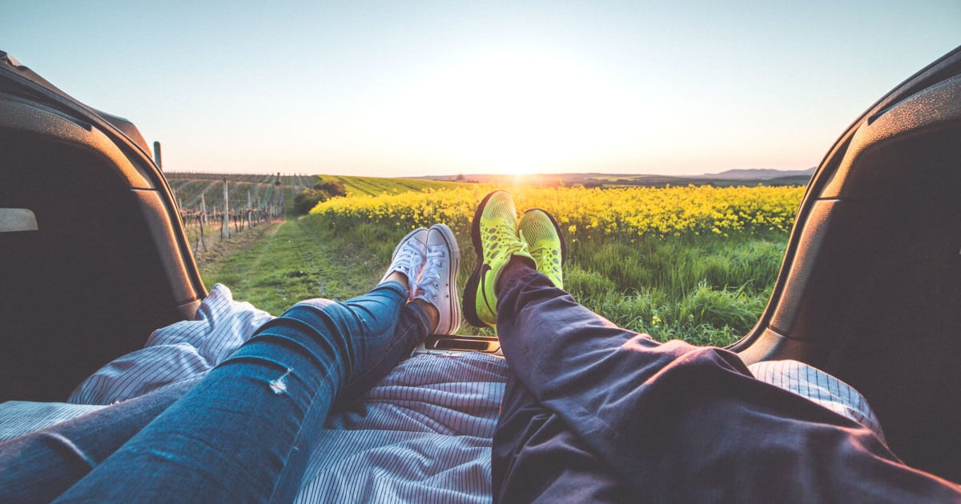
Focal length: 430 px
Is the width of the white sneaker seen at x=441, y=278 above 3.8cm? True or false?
true

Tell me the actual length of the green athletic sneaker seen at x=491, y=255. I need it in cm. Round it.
approximately 29cm

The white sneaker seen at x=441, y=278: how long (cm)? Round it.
approximately 23cm

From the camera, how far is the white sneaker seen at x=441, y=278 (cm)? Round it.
approximately 89cm

